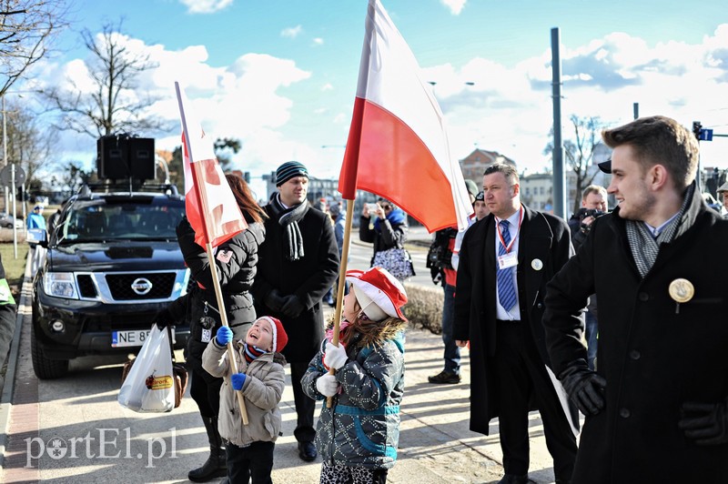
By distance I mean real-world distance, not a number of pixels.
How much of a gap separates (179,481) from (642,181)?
12.0 feet

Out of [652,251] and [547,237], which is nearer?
[652,251]

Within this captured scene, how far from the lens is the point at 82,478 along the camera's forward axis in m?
4.76

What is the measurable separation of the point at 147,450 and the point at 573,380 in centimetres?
376

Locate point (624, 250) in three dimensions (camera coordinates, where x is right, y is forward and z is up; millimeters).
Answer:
(936, 2486, -31)

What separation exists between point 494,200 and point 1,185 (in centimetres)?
1991

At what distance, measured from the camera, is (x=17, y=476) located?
15.5 ft

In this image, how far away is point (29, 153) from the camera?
59250mm

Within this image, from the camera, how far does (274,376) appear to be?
393 centimetres

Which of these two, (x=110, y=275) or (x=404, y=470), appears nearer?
(x=404, y=470)

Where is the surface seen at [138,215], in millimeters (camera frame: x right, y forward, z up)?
(-2847, 8750, 339)

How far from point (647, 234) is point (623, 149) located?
316 millimetres

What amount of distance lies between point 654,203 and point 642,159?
0.16 meters

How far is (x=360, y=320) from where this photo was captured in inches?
142

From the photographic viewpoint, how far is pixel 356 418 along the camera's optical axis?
11.3 ft

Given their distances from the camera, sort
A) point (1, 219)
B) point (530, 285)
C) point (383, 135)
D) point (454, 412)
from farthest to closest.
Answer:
point (1, 219) → point (454, 412) → point (530, 285) → point (383, 135)

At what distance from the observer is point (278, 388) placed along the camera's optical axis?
3900mm

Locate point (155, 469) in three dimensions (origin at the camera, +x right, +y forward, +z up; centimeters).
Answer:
(-148, 491, -162)

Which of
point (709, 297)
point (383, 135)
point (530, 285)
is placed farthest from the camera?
point (530, 285)

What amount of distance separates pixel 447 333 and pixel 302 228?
2.61 meters

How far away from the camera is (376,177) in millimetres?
3568

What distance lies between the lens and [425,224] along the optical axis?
3607mm

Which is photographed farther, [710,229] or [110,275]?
[110,275]
